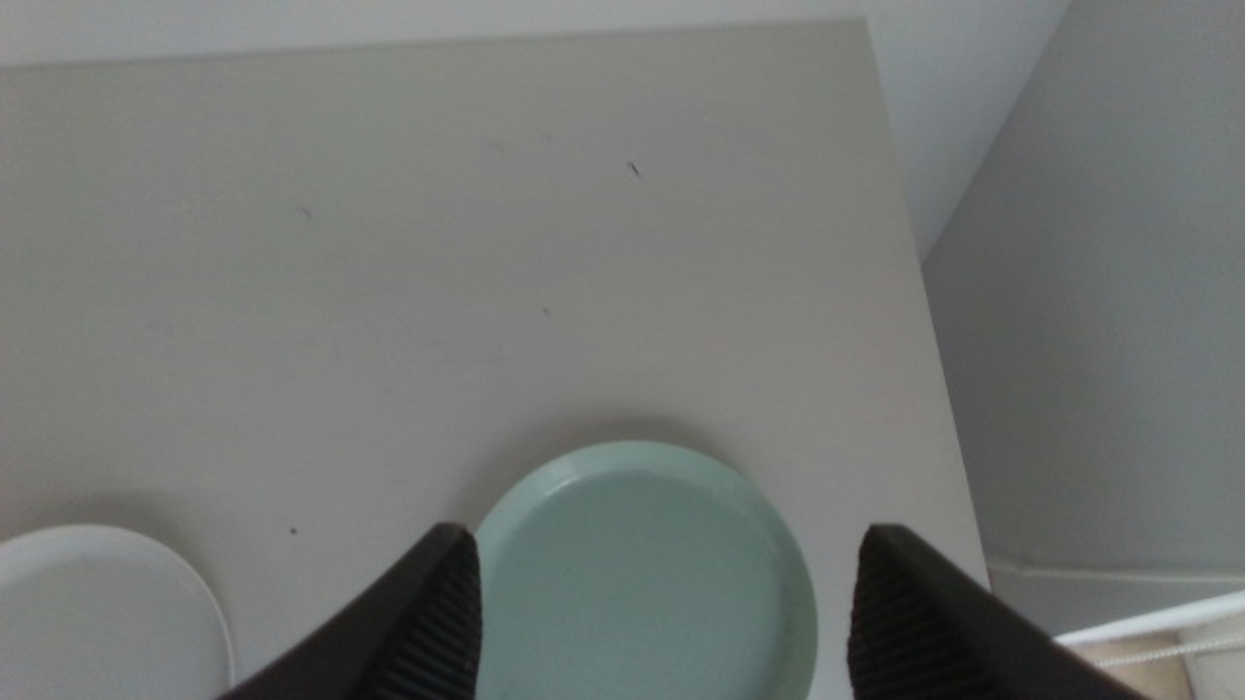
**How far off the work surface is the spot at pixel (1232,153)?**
Its height is 2.4in.

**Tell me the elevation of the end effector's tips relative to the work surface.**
The drop is 14.3in.

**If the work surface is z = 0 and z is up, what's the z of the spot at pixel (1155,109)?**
It's 0.6in up.

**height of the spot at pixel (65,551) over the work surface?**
It's 0.7in up.

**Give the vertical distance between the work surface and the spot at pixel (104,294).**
It's 0.0in up.

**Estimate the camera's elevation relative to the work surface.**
It's 19.1in up.

